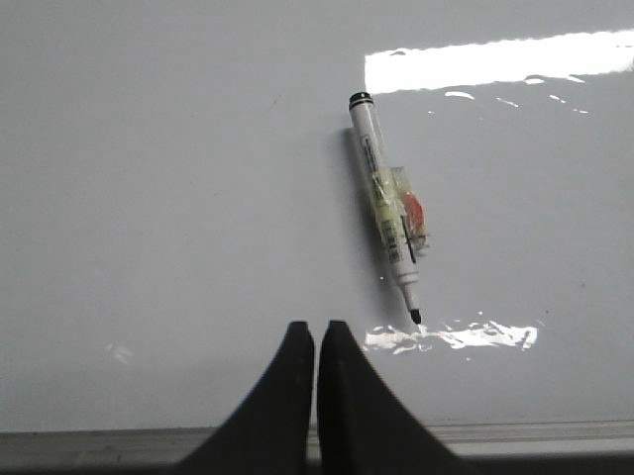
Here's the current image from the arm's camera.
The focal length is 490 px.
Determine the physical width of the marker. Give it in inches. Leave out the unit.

0.6

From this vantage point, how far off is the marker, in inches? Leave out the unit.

11.0

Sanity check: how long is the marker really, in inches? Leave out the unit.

5.4

